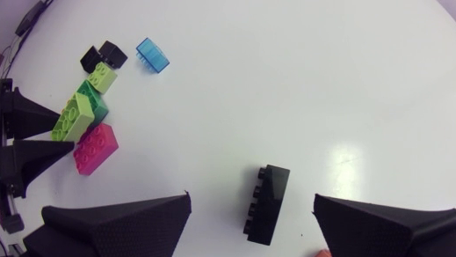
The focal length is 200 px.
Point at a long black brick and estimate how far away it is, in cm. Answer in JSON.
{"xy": [264, 204], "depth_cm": 14.9}
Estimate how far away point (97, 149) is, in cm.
16.8
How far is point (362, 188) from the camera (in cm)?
18.1
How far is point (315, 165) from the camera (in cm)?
18.5
